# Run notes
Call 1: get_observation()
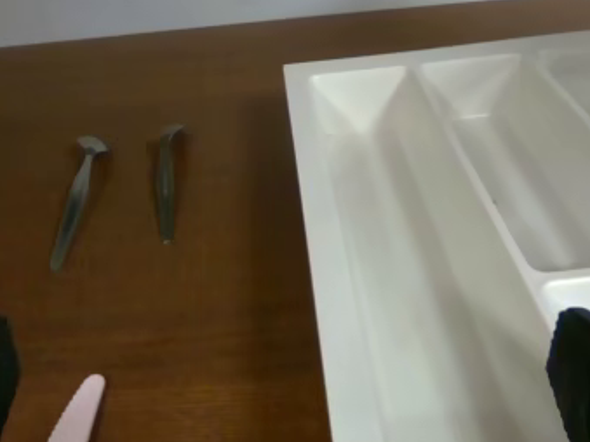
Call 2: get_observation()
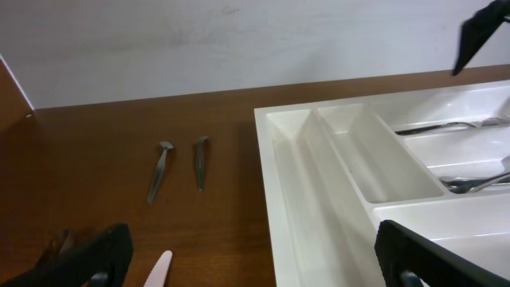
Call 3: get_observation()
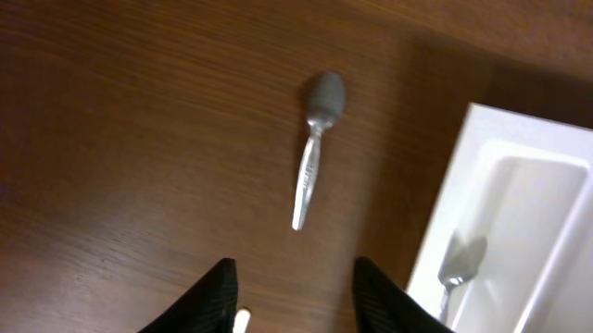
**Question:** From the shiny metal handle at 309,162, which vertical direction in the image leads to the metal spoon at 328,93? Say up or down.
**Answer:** Up

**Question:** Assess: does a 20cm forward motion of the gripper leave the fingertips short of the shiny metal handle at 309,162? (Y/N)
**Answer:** N

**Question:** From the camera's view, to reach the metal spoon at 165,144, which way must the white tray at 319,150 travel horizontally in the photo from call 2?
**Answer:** Left

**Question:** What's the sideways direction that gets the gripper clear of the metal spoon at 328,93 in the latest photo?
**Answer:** Left

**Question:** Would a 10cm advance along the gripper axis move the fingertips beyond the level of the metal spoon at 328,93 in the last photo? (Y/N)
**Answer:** N

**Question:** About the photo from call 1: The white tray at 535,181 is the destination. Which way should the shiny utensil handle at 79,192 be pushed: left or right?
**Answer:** Right

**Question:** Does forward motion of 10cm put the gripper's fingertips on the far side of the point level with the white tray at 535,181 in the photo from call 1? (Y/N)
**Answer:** N

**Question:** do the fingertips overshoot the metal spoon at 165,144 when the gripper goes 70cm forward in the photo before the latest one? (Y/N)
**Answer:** Y

